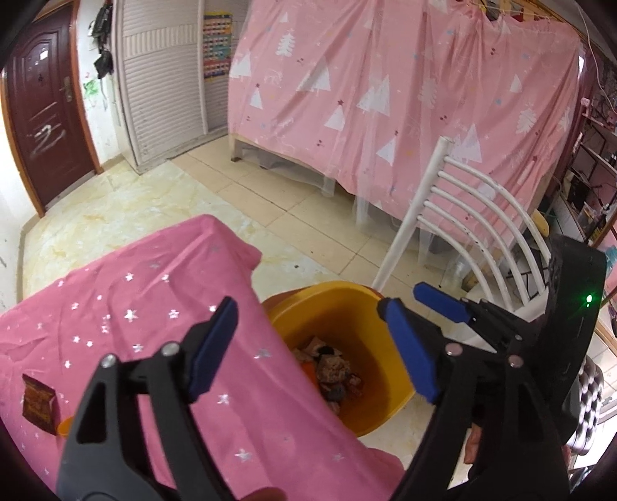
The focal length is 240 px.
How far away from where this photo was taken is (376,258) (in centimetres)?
129.0

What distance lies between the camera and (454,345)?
6.7cm

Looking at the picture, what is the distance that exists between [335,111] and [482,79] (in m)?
0.820

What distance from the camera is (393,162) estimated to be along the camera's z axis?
1.096 metres

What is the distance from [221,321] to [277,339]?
0.122 m

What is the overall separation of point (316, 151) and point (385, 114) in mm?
465

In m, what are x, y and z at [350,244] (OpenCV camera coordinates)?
(0.218, 0.006, 1.337)

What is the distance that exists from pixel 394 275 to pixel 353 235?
34.3 cm

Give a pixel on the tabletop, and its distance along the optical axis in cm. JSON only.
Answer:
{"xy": [127, 285], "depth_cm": 20.5}

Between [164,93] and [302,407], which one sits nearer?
[302,407]

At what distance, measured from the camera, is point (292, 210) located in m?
1.477

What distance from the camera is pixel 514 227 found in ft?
0.945

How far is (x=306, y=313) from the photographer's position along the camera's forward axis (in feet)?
1.267

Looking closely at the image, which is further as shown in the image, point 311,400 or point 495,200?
point 495,200

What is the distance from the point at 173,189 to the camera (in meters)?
1.516

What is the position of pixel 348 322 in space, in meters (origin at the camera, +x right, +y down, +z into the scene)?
(0.070, 0.150, 0.429)

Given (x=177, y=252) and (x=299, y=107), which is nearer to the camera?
(x=177, y=252)

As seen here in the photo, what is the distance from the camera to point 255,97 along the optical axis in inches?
52.62
